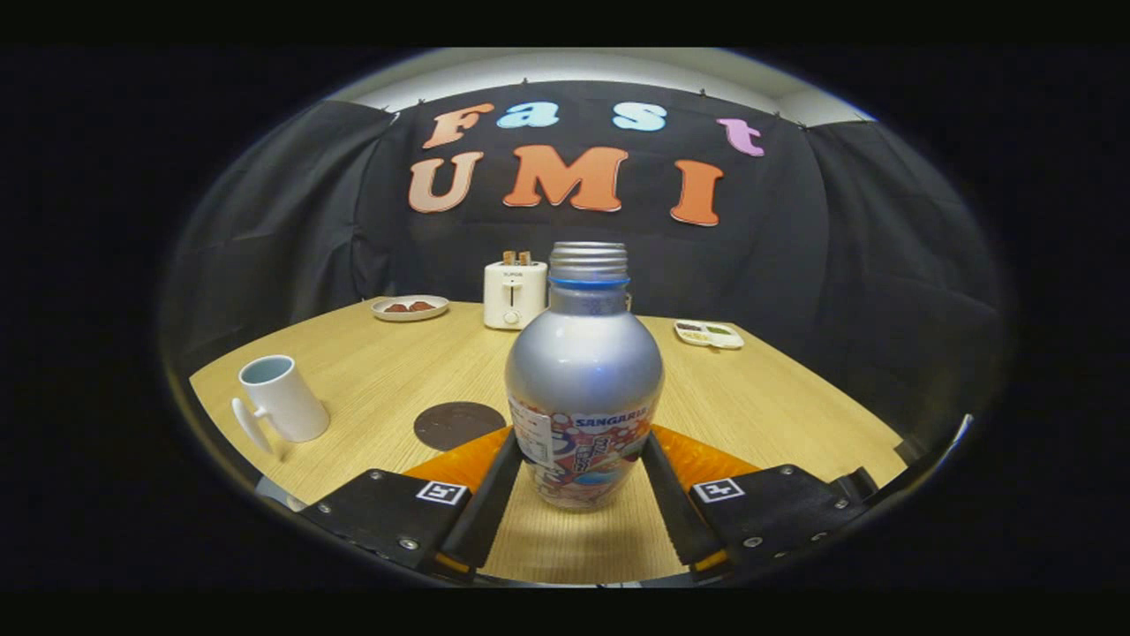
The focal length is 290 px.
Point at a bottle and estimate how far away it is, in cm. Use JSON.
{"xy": [583, 380], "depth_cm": 9.7}
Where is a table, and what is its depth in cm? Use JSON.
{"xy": [777, 397], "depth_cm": 35.4}
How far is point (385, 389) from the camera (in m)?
0.31
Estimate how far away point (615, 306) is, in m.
0.11
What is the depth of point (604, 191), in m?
0.80
